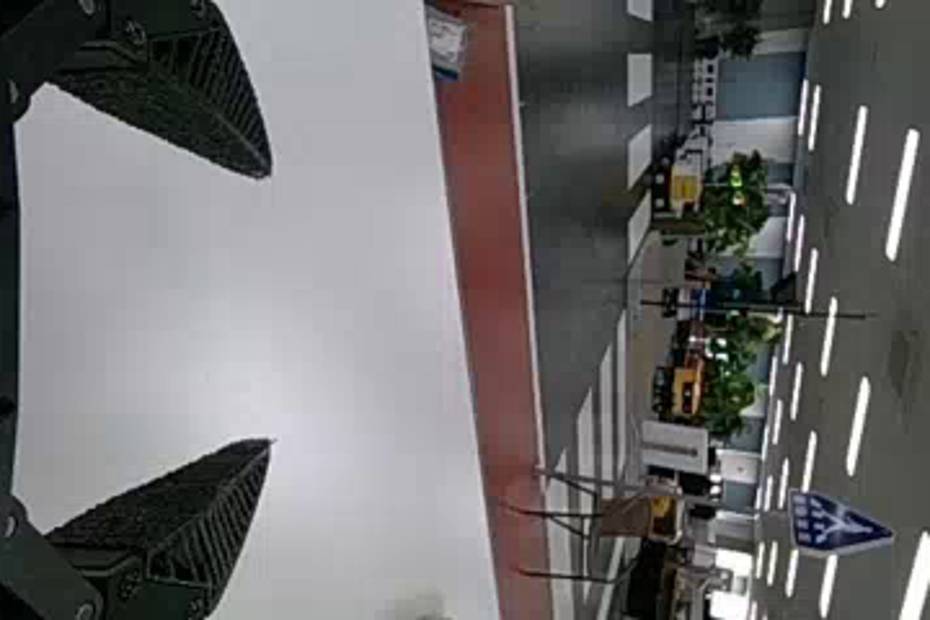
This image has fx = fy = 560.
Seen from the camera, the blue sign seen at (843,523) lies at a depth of 122.8 in.
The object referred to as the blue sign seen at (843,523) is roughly 20.8 in long.
